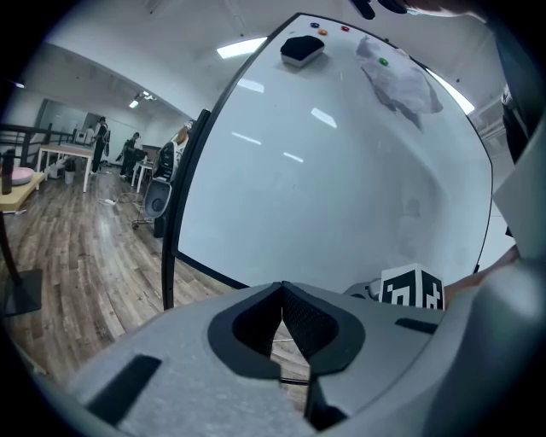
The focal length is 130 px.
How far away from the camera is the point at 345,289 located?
23.8 cm

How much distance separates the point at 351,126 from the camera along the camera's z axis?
0.196m

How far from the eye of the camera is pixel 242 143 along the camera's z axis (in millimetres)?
217

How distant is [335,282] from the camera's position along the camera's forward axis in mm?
237

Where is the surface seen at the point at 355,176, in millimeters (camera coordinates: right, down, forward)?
(145, -77, 208)

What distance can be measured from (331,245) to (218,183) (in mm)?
243

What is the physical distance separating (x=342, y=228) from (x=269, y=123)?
0.783ft

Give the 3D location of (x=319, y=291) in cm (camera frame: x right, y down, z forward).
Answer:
(3.3, 5.5, 8.7)

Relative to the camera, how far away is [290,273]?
24.2cm

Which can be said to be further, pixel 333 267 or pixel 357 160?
pixel 333 267

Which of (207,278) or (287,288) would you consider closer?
(287,288)

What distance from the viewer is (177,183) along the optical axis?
22.4 cm

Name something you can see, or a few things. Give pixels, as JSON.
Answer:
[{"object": "black eraser", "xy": [301, 49]}]

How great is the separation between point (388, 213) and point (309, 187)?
0.173m

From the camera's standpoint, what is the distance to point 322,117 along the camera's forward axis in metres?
0.198

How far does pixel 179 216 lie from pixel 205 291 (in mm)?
1181

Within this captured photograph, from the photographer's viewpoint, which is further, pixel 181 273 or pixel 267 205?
pixel 181 273

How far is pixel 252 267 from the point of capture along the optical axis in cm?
24.6
